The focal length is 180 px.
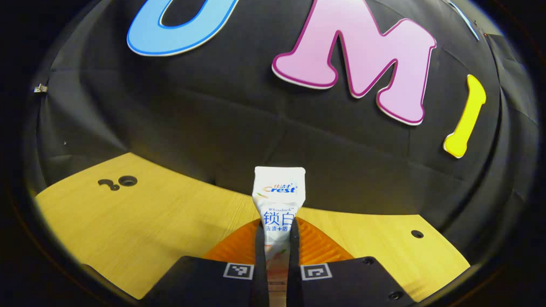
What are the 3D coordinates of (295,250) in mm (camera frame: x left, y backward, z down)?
(-13, -89, 66)

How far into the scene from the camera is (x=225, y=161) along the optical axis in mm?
377

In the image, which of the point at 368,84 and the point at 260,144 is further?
the point at 260,144

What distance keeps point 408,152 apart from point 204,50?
505 mm

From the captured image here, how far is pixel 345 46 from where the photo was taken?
0.753ft

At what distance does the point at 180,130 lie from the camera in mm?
344

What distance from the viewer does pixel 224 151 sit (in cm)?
36.3

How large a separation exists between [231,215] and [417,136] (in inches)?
18.49

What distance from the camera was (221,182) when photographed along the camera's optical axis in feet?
1.36

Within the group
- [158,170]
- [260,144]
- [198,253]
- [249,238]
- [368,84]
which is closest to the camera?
[249,238]

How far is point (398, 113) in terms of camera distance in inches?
10.82

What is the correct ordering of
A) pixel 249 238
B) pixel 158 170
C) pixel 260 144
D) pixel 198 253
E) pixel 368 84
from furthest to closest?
1. pixel 158 170
2. pixel 260 144
3. pixel 368 84
4. pixel 198 253
5. pixel 249 238

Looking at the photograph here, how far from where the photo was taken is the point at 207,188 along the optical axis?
418 mm

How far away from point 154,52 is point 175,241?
0.42 metres

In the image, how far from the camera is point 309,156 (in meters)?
0.35

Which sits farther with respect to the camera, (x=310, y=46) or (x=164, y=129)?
(x=164, y=129)

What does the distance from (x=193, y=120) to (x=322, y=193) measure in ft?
1.16

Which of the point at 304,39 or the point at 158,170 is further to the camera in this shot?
the point at 158,170

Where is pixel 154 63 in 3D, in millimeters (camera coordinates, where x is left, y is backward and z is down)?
(264, -260, -216)

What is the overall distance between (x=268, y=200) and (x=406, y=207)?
557mm

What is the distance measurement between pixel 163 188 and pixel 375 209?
58.2 cm

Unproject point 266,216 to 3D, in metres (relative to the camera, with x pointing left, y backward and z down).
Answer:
(0.006, -0.129, 0.057)

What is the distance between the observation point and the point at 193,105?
1.019 feet
